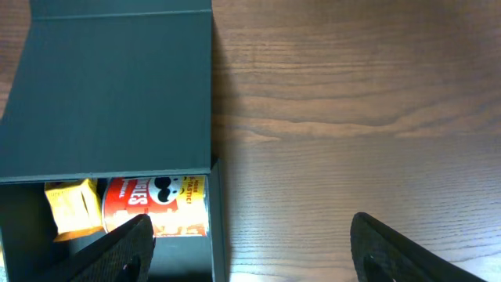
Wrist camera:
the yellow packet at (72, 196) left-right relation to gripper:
Left.
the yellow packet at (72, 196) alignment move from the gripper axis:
Left 19.1 cm, down 9.7 cm.
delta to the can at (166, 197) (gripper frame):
Left 7.8 cm, down 7.8 cm, forward 12.3 cm.
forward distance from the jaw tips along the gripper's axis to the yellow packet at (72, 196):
14.9 cm.
